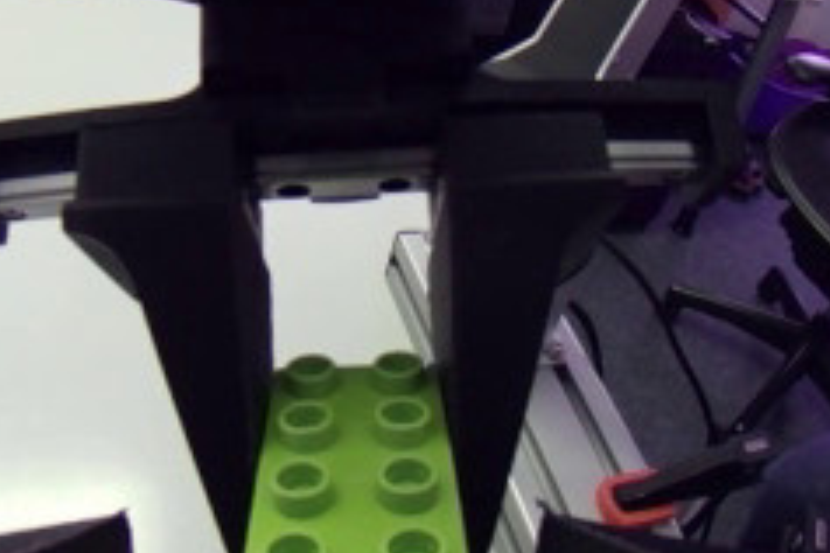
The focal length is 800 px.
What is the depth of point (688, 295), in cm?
157.1
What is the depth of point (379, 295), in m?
0.503
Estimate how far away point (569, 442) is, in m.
0.386
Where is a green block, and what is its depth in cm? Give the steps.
Location: (362, 512)
Edge pixels: (247, 528), (461, 521)
Apparent span = √((461 - 247)² + (528 - 521)²) = 214 px
Physical span ≈ 3.0 cm
Depth = focal length × physical span / apparent span = 800 × 3.0 / 214 = 11.2 cm
